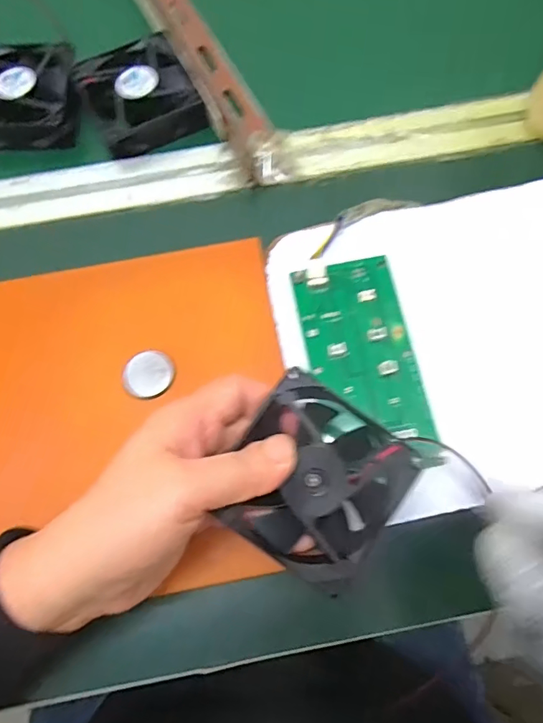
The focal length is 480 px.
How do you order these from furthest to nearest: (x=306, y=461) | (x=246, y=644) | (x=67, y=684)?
(x=246, y=644) → (x=67, y=684) → (x=306, y=461)

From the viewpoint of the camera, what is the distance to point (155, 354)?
287 millimetres

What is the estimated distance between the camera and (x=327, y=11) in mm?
499

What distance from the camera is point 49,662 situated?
9.63 inches

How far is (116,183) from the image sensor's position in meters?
0.355

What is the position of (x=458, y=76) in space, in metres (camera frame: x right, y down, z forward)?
(0.206, -0.315, 0.530)

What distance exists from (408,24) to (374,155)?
0.260 m

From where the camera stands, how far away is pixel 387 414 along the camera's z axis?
28.2 cm

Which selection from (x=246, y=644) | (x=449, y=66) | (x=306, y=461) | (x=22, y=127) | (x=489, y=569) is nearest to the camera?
(x=489, y=569)

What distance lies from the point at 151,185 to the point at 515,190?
0.257 metres

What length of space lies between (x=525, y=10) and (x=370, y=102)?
0.558 ft

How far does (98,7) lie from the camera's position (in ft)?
1.673

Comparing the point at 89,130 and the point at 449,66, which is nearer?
the point at 89,130

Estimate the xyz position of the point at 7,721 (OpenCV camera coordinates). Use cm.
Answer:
(-19.1, 26.2, 34.9)

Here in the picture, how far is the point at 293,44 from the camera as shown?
506 millimetres

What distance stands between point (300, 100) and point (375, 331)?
14.33 inches

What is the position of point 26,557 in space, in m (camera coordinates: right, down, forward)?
(-0.100, 0.080, 0.196)

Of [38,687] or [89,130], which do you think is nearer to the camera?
[38,687]

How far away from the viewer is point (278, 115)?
53.3 cm

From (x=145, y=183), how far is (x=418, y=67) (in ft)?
1.191

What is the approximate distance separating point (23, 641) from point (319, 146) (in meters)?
0.358

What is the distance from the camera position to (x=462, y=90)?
1.759 ft

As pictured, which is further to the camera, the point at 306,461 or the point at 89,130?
the point at 89,130
